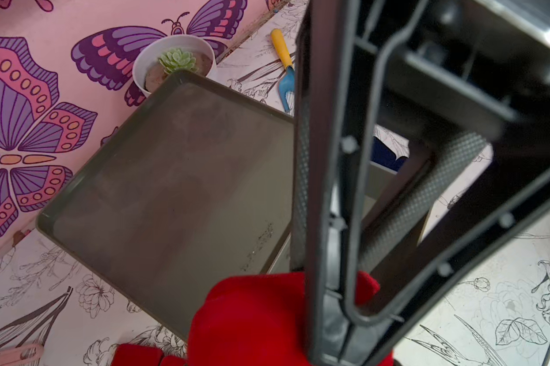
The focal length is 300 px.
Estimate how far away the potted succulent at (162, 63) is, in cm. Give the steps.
Real size ≈ 13.0 cm
Opposite edges: (132, 72), (212, 50)
Apparent size = √((212 − 132)² + (72 − 50)²) = 83 px
Depth = focal length × real size ÷ apparent size = 300 × 13.0 ÷ 83 = 47.0 cm
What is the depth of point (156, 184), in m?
0.27
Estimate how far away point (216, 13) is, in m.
0.60
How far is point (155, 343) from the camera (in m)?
0.41
